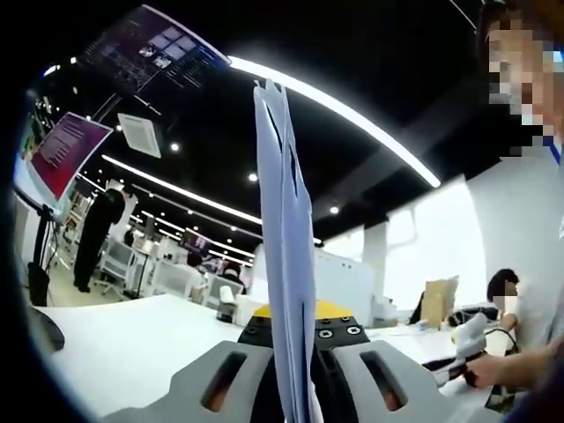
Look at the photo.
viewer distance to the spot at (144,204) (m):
4.57
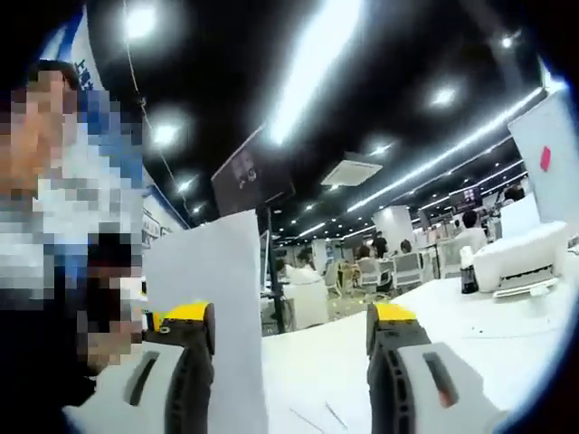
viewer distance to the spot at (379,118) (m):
2.37
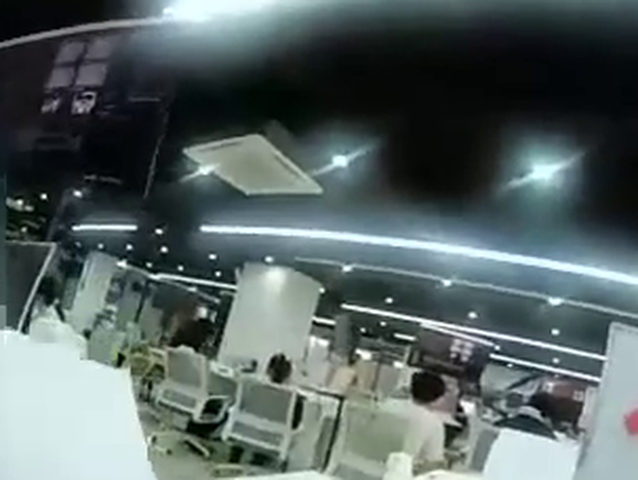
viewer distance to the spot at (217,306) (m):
5.06
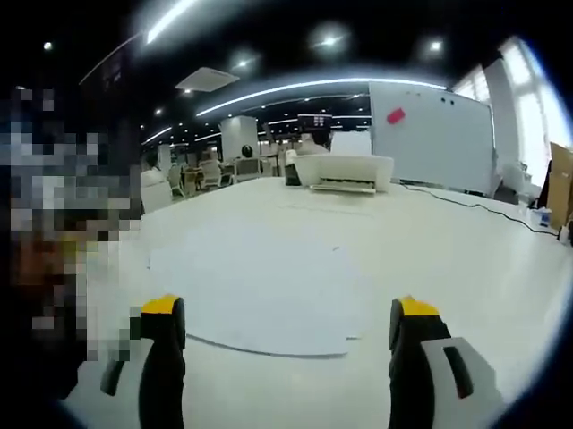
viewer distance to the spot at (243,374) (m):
0.11
